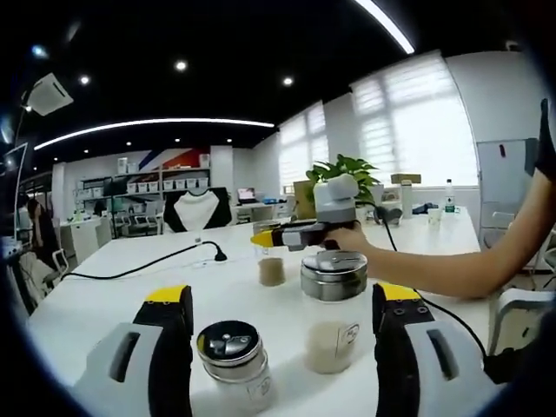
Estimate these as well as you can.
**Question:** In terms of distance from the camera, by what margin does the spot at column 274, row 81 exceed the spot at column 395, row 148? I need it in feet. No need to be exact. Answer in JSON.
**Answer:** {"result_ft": 2}

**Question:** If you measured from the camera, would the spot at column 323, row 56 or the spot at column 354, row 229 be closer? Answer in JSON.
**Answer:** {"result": "spot at column 354, row 229"}

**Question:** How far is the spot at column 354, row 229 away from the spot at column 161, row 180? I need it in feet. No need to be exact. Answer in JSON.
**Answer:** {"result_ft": 16}

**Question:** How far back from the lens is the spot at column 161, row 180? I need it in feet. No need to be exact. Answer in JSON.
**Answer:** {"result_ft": 13}

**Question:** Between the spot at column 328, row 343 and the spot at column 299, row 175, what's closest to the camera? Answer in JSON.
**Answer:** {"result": "spot at column 328, row 343"}

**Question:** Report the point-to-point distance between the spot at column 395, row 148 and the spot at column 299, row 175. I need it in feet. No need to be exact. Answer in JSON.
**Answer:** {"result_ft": 7}

